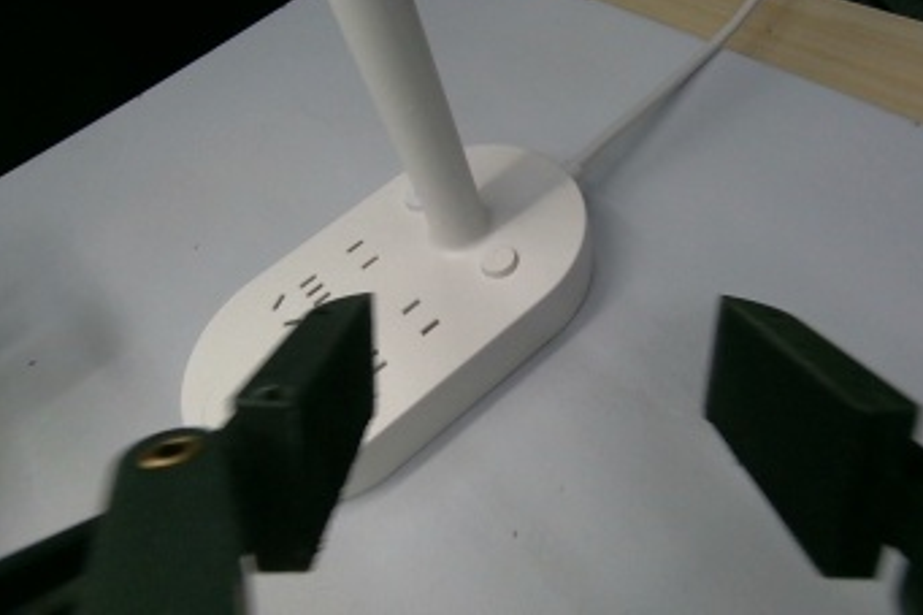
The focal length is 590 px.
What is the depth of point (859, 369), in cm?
7.5
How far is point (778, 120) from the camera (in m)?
0.279
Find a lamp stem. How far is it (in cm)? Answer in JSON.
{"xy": [412, 98], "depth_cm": 17.9}
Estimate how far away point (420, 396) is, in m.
0.204
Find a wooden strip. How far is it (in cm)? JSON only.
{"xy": [886, 58], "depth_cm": 29.3}
